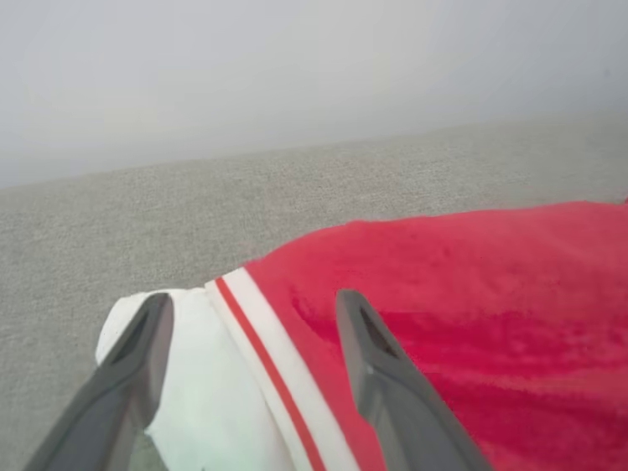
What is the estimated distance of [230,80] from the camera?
0.377 meters

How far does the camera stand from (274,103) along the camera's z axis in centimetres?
40.3

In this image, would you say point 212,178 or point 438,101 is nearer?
point 212,178

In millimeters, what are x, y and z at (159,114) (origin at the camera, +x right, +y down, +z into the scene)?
(-148, -117, 383)

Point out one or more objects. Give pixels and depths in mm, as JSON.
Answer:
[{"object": "pale wall", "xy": [147, 54], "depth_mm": 345}]

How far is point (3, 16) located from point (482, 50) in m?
0.427

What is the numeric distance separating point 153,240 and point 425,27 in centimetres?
31.0

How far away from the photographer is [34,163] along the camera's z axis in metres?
0.388

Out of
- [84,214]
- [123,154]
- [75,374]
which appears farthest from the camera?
[123,154]

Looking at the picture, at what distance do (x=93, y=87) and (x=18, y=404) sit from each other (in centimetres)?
28.4

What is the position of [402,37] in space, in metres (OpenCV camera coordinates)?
(0.080, -0.182, 0.389)

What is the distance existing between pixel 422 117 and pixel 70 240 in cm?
36.3

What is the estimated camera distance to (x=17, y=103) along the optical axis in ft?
1.131

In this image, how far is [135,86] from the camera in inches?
14.18

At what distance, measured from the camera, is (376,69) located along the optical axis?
15.93 inches

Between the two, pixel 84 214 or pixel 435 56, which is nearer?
pixel 84 214

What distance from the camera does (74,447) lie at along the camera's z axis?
0.058 m

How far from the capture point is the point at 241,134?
0.418 metres
